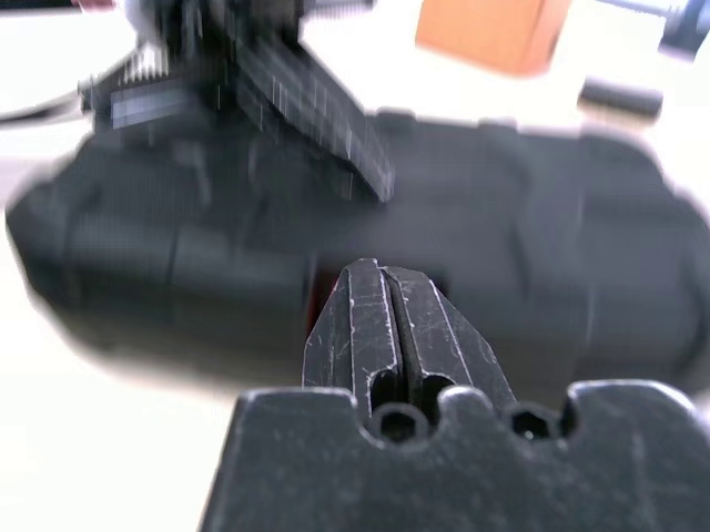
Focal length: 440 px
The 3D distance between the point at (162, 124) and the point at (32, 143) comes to 0.171 m.
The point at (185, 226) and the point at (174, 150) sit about 0.048 m from each other.
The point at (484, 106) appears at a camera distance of 0.396 m.
